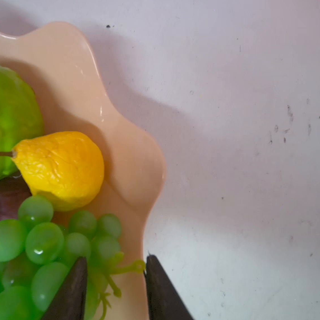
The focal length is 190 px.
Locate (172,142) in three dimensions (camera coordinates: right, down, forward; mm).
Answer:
(11, -17, 202)

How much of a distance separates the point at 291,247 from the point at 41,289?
0.791ft

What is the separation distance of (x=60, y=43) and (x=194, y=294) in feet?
0.747

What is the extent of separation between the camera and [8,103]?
92 millimetres

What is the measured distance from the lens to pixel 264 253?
0.219 meters

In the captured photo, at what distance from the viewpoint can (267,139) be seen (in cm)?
23.7

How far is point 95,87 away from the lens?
123 mm

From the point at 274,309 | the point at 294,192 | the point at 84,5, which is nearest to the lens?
the point at 84,5

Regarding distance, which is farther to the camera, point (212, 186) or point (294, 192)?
point (294, 192)

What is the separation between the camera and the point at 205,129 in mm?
215

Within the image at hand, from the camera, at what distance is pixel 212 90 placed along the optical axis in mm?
223

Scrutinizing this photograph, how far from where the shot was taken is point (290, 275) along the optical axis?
225 millimetres

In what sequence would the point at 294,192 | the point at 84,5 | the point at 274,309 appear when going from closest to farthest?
the point at 84,5 → the point at 274,309 → the point at 294,192

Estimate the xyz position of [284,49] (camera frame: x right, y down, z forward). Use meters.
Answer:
(0.140, -0.121, 0.259)

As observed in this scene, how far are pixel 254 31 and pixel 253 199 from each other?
18.1cm

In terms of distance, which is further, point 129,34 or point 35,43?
point 129,34

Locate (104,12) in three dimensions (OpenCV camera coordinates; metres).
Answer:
(-0.060, -0.149, 0.194)

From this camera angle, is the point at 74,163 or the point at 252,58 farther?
the point at 252,58

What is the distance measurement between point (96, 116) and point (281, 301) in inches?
9.59

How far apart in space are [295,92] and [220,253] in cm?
19.0

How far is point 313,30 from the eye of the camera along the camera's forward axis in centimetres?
27.5

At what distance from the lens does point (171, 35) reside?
0.708ft

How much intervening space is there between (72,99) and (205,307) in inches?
8.37
